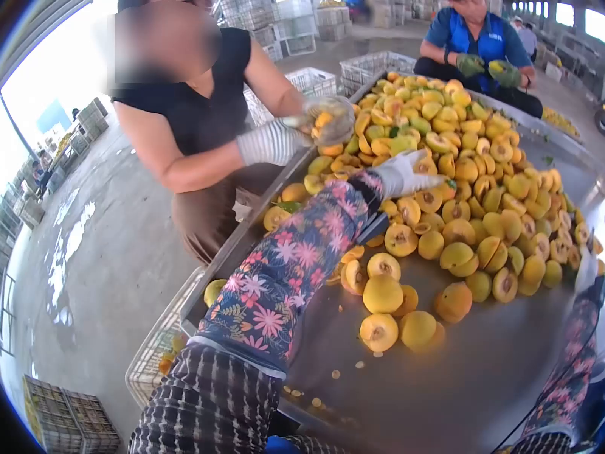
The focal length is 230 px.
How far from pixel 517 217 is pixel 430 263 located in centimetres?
20.9

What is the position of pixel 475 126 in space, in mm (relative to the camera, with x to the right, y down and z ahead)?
(447, -263, 440)

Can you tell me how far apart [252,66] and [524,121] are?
1075 millimetres

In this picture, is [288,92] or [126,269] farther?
[126,269]

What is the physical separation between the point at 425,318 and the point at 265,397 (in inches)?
10.03

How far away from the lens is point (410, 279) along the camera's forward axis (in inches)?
16.02

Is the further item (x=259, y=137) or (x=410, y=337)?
(x=259, y=137)

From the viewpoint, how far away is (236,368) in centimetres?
15.0

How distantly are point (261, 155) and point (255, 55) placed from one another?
307 mm

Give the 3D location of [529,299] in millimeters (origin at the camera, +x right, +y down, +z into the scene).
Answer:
(434, 146, 270)

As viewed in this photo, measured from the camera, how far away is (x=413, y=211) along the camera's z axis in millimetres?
406

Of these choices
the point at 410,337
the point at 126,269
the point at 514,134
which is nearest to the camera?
the point at 410,337

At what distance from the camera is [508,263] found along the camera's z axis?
0.29m

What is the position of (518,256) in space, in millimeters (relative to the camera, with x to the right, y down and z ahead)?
(393, 58, 286)

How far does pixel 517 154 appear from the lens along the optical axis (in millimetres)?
393

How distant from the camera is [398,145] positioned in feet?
1.45

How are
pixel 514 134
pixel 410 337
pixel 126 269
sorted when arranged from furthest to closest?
1. pixel 126 269
2. pixel 514 134
3. pixel 410 337

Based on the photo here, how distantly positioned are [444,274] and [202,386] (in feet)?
1.47

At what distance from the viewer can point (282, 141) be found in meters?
0.40

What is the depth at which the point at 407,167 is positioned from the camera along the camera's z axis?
0.35m

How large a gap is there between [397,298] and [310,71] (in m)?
1.55

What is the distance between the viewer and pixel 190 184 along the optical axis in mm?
449
